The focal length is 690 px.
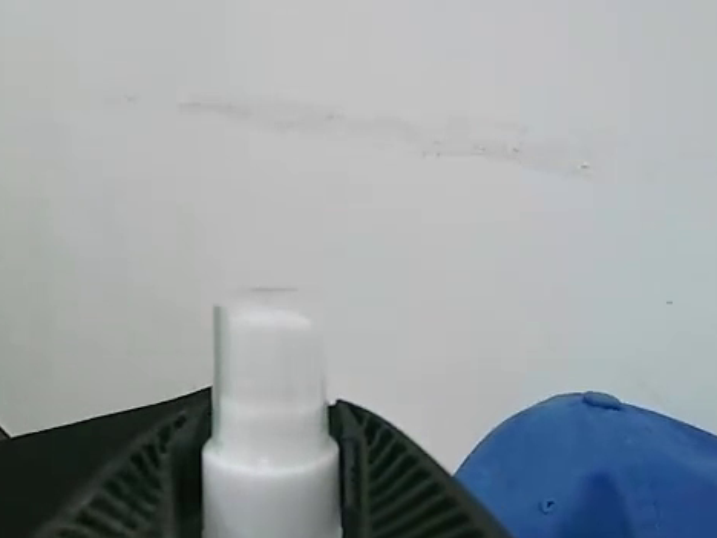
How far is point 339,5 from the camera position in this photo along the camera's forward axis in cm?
51.1

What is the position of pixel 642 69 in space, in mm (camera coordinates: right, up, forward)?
(150, 105, 387)

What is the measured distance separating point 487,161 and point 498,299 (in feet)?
0.286

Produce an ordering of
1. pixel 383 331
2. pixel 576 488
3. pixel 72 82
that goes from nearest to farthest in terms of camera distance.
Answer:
pixel 576 488 → pixel 383 331 → pixel 72 82

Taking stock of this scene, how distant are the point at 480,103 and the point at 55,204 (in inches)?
21.74

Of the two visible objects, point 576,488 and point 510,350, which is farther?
point 510,350

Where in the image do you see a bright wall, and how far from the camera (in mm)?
[446, 169], 467 mm

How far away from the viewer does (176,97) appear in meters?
0.637

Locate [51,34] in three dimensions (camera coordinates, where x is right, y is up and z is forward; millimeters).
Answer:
(-340, 259, 765)

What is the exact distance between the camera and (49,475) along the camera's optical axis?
0.403 m

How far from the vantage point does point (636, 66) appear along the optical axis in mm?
389

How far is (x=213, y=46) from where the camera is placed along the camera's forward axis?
600 mm

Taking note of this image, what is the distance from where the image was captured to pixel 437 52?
46.5 cm

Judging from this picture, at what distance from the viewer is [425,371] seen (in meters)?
0.488

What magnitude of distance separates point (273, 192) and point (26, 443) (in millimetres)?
264

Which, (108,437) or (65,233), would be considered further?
(65,233)

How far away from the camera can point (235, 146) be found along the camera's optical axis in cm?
59.5

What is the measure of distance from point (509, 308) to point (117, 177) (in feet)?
1.484
